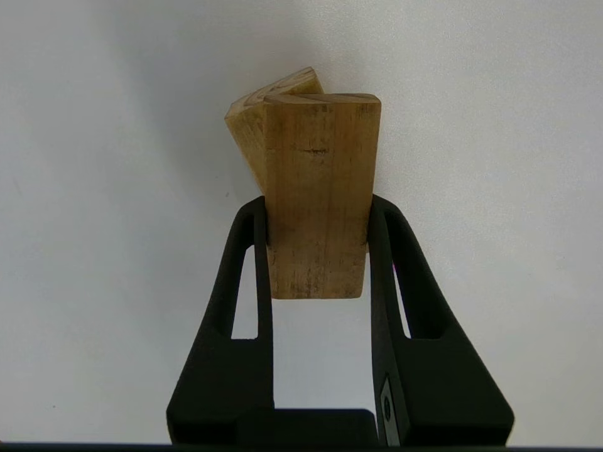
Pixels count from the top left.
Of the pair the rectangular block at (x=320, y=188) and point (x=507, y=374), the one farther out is point (x=507, y=374).
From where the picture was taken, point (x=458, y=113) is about 19.1 centimetres away.
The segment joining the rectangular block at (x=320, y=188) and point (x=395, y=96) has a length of 8.3 centimetres.
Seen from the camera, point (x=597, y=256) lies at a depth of 22.9 centimetres.
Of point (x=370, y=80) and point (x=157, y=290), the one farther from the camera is point (x=157, y=290).
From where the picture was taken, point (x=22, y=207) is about 18.7 centimetres away.
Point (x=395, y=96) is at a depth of 18.5 centimetres.
